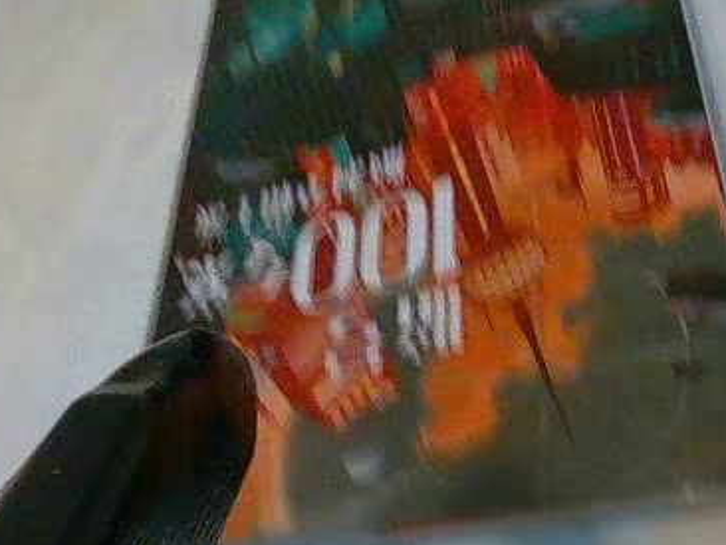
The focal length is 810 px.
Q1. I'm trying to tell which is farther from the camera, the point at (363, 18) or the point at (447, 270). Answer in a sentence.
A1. From the camera's viewpoint, the farther of the point at (363, 18) and the point at (447, 270) is the point at (363, 18).

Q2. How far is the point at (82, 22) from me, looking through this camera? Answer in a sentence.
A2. The z-distance from the camera to the point at (82, 22) is 16.7 inches.

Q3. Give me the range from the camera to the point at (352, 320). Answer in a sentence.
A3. In this image, the depth of the point at (352, 320) is roughly 7.4 inches.

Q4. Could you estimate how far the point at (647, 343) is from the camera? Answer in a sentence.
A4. Along the camera's viewing axis, the point at (647, 343) is 5.6 inches out.

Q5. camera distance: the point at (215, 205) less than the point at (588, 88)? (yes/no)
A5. no

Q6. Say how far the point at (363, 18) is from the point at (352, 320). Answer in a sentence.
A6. A straight line from the point at (363, 18) to the point at (352, 320) would be 3.8 inches long.

